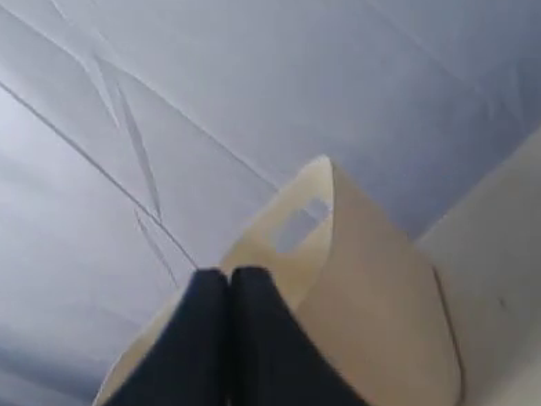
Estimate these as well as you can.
How much is the distance from the surface at [329, 395] to the surface at [18, 359]? Report lengths in cm. Just the number. 111.1
Can you tell how far the surface at [298, 185] is from the camera? Report lengths in cm. Just the number. 69.2
the camera and the surface at [61, 325] less than 70 cm apart? True or false? False
